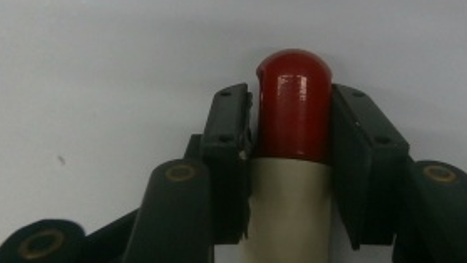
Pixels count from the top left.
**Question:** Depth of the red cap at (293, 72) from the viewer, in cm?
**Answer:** approximately 8.4 cm

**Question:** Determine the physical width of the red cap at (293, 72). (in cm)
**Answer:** approximately 1.6 cm

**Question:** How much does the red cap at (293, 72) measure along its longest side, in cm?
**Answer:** approximately 2.5 cm

